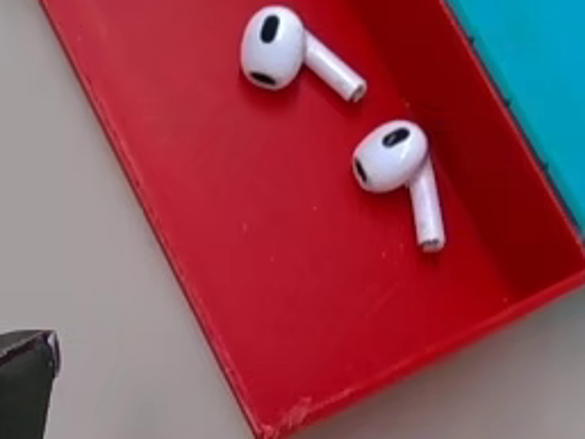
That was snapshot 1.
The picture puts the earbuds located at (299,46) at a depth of 21.1 centimeters.
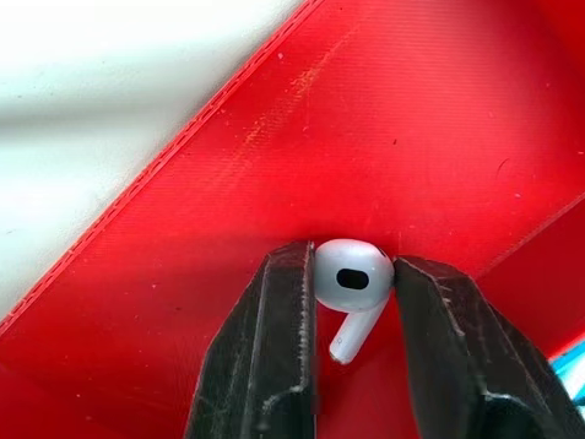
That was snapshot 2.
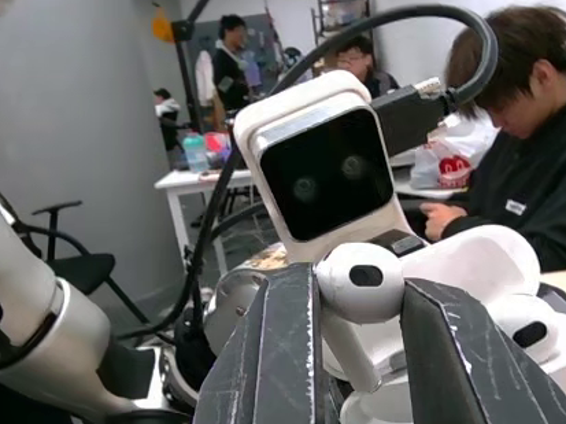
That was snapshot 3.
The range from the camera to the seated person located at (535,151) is 102.9 centimeters.
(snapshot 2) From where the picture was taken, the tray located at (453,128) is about 9.6 centimeters away.
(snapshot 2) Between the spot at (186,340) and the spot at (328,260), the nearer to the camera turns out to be the spot at (328,260).
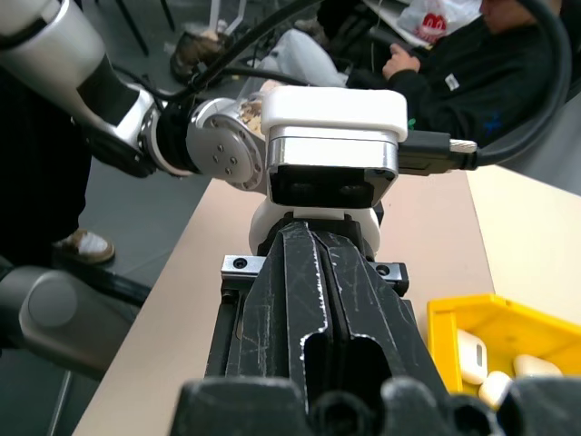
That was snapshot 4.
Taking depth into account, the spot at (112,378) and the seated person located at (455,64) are 103.3 centimeters apart.
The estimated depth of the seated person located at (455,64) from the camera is 94.6 centimeters.
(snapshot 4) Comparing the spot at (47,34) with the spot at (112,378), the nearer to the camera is the spot at (47,34).
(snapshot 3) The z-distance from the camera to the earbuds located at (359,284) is 9.7 centimeters.
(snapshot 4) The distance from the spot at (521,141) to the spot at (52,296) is 46.4 centimeters.
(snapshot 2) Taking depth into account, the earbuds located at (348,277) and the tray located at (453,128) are 3.6 centimeters apart.
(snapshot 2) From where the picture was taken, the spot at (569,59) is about 8.9 centimeters away.
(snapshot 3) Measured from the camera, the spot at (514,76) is 98.7 centimeters away.
